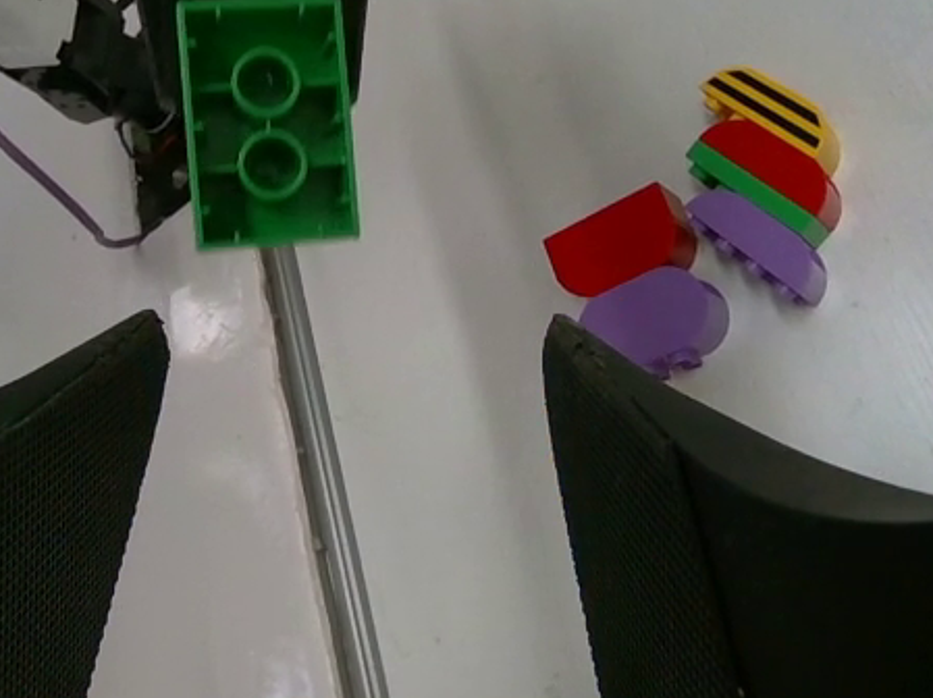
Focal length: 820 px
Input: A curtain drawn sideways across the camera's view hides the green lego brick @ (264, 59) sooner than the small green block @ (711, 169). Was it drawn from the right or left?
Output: Left
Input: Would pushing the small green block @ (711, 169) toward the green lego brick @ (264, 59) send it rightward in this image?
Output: No
